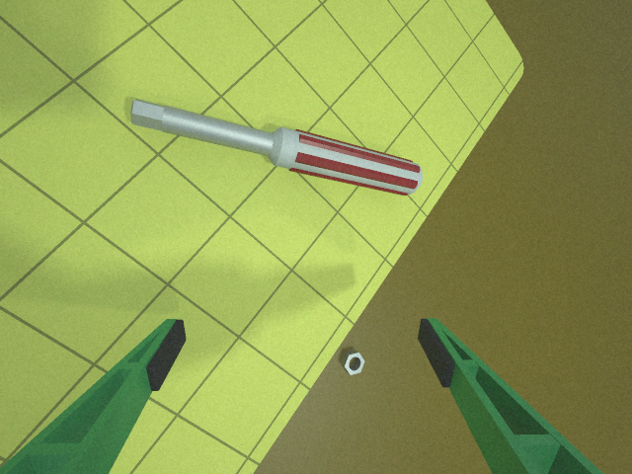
Find which of the nut at [356, 363] and the screwdriver at [288, 148] lies farther from the camera. Tell me briefly. -> the nut
Give the depth of the point at [465, 459] relative to the camera. Answer in a sentence. -> Its depth is about 17.9 centimetres.
I'd like to know which is nearer the camera: the point at [630, 246] or the point at [264, 422]. Answer in a sentence. -> The point at [264, 422] is closer to the camera.
